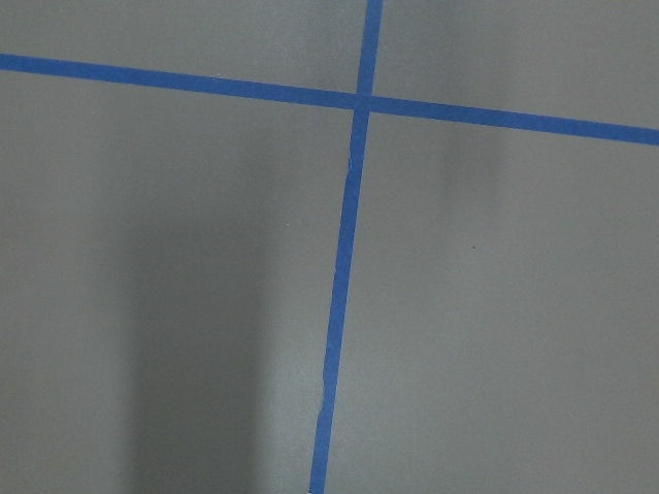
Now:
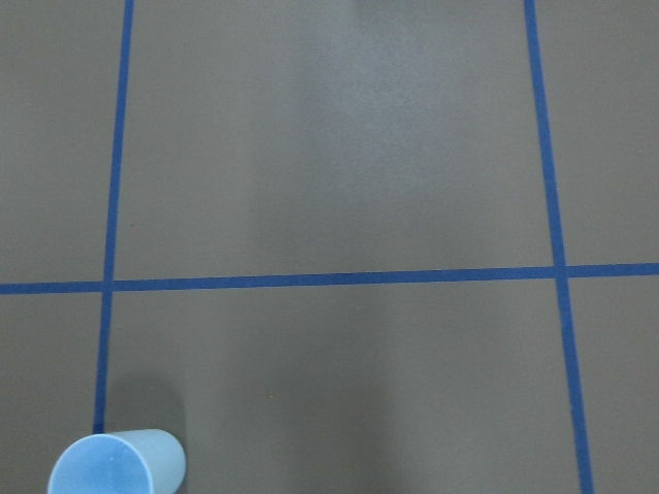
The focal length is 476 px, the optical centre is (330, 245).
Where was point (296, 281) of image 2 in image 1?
[13, 64]
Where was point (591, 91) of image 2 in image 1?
out of view
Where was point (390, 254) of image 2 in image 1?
[147, 45]
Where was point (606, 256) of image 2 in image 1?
[426, 91]
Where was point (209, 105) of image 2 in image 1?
out of view
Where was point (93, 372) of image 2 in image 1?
out of view
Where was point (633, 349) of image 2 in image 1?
[429, 211]
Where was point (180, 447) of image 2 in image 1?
out of view
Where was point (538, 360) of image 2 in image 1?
[314, 210]
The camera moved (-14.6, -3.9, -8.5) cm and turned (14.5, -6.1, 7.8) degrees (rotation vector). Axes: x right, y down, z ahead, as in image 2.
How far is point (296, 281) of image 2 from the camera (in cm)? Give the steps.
In image 1: (13, 64)
Lens distortion: small
With the camera's turn undone = (13, 64) rotated by (-14.5, 6.1, -7.8) degrees = (83, 235)
Disparity in x = 83 − 296 = -213 px
Pixels from centre = 83 − 330 = -247 px
Depth = (focal length × move right − pixels from centre × move ahead) / disparity = (476 × (-14.6) − (-247) × (-8.5)) / (-213) = (-6949.6 − 2099.5) / (-213) = -9049.1 / (-213) = 42.5 cm
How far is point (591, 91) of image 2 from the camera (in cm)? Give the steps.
In image 1: out of view, so can't triangulate
Estimated depth ≈ 42.7 cm
